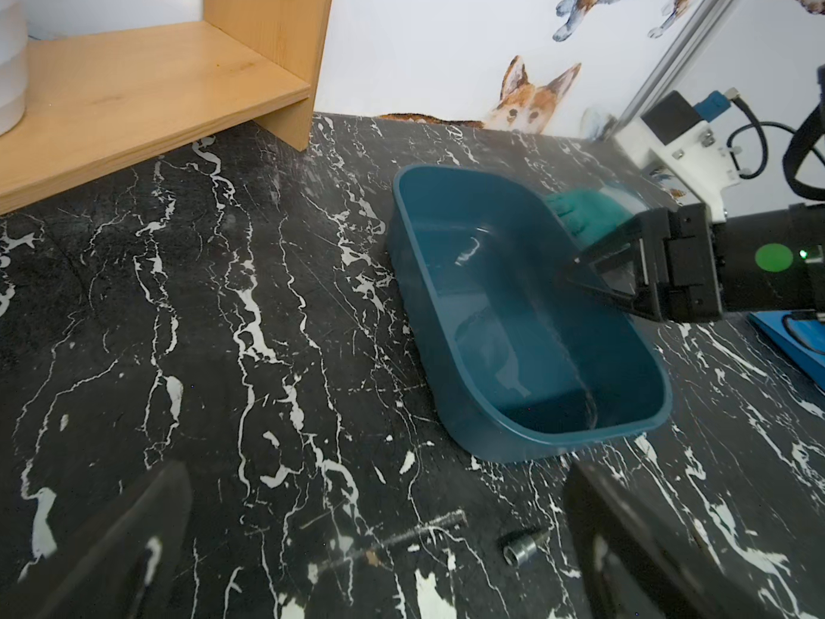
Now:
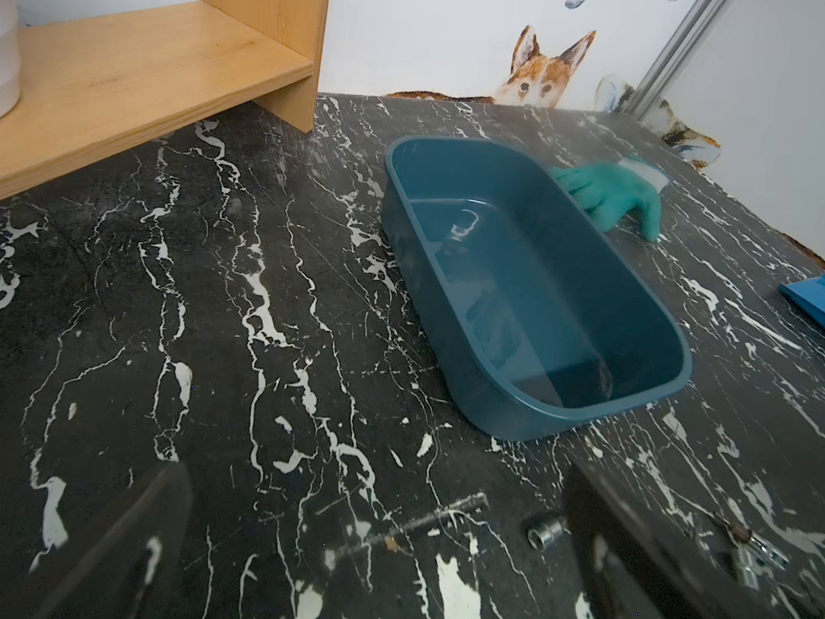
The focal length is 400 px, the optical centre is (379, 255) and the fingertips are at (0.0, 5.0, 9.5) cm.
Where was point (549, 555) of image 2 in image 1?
[523, 571]
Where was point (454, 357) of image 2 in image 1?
[443, 377]
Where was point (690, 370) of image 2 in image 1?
[670, 403]
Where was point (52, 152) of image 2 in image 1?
[54, 169]
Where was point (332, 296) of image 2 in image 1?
[321, 314]
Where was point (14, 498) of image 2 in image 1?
[4, 508]
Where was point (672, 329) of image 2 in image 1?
[649, 354]
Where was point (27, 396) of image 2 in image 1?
[20, 407]
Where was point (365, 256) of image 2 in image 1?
[355, 275]
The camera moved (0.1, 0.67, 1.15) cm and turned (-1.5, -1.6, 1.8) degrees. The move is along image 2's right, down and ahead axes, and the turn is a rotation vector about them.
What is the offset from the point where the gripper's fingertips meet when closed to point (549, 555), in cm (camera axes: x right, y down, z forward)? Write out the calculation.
Same point in image 1: (523, 571)
Lens distortion: small
With the camera's turn undone = (523, 571) rotated by (1.5, 1.6, -1.8) degrees = (542, 553)
Shift in x = 542 - 549 = -7 px, too small to triangulate
Depth: about 22.0 cm
Right of the camera: about 9.4 cm
Down from the camera: about 15.5 cm
Offset = (right, down, depth) - fingertips = (9.4, 15.5, 22.0) - (0.0, 5.0, 9.5) = (9.4, 10.5, 12.5) cm
If I closed now, would that point be between the fingertips? no
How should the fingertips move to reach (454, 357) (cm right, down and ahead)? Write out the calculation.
Same point in image 1: (443, 377)
Lens distortion: small
With the camera's turn undone = (443, 377) rotated by (1.5, 1.6, -1.8) degrees = (458, 364)
Shift in y = 364 - 357 = 7 px, too small to triangulate
Depth: about 24.7 cm
Right of the camera: about 4.6 cm
Down from the camera: about 5.9 cm
Offset = (right, down, depth) - fingertips = (4.6, 5.9, 24.7) - (0.0, 5.0, 9.5) = (4.6, 0.9, 15.2) cm
If I closed now, would that point be between the fingertips? no
